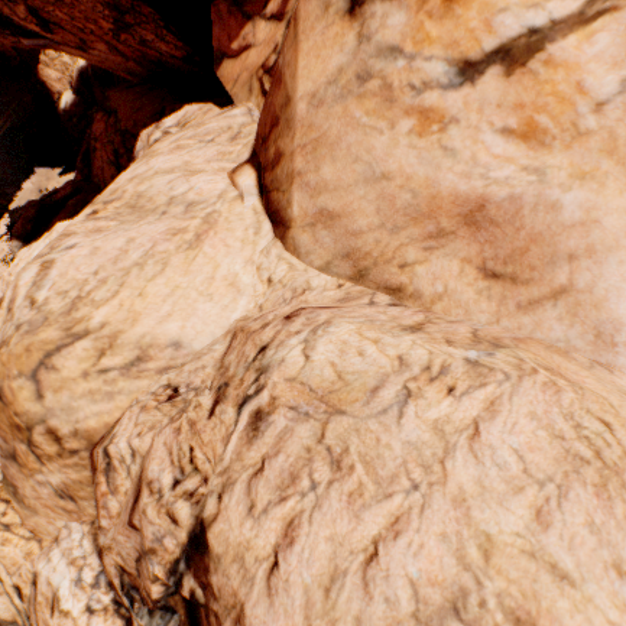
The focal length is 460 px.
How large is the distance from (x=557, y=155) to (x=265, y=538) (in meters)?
4.10

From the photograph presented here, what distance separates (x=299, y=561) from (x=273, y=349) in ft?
6.06

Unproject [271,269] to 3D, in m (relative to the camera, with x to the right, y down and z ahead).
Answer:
(-0.50, -0.52, 5.78)

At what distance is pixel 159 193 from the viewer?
23.3 feet

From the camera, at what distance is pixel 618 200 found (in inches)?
159

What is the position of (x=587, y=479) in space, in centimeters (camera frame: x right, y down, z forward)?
(162, 98, 260)

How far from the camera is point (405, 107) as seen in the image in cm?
487

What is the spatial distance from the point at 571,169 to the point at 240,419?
3.70 meters

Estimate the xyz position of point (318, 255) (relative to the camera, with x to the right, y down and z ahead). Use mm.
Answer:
(82, -681, 5623)

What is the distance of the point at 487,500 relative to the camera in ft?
8.58

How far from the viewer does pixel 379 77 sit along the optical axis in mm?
5019

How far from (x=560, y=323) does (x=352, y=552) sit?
2.95 metres

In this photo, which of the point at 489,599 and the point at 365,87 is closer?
the point at 489,599

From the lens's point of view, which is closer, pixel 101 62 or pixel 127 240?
pixel 127 240

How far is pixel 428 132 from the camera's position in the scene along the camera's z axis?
4.79 m

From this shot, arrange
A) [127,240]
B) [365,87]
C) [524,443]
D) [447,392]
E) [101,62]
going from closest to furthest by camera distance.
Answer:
[524,443] < [447,392] < [365,87] < [127,240] < [101,62]

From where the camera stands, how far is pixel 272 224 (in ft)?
20.7

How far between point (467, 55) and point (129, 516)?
17.2 ft

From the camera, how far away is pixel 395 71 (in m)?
4.91

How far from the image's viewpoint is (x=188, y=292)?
563 centimetres

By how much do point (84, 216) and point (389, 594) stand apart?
21.0 ft

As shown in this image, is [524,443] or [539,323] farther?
[539,323]

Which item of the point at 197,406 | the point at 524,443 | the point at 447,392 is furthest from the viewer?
the point at 197,406
